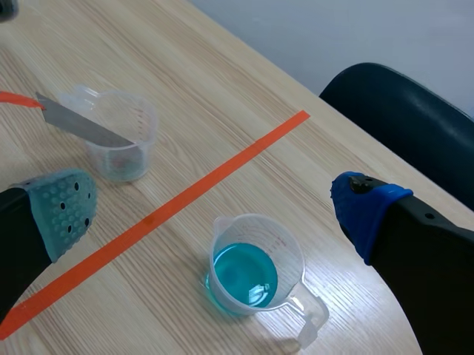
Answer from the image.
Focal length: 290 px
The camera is 34.6 centimeters above the table.
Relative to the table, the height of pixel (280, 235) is 7.4 centimeters.
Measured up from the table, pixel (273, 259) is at 3.1 centimeters.
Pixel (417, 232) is 28.9 centimeters above the table.
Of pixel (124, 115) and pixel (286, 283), pixel (286, 283) is lower.
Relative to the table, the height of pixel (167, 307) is 0.0 centimeters.
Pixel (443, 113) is 6.6 centimeters above the table.
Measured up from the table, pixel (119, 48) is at 0.0 centimeters.
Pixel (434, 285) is 28.6 centimeters above the table.
